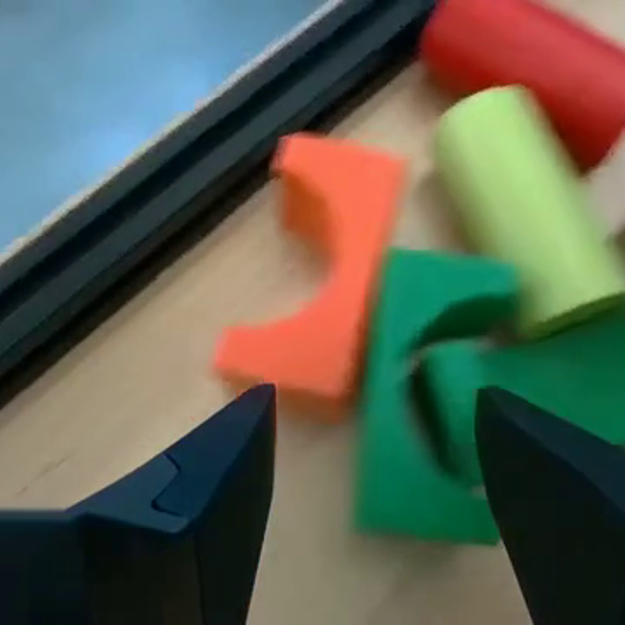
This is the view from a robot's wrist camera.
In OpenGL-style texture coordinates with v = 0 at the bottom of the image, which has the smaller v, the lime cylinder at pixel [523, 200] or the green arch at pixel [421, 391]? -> The green arch
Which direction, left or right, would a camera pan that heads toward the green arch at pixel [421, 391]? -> Right
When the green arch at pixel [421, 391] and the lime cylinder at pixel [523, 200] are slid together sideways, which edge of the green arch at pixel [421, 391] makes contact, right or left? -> Right
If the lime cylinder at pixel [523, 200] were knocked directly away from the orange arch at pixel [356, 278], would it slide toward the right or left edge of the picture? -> Right
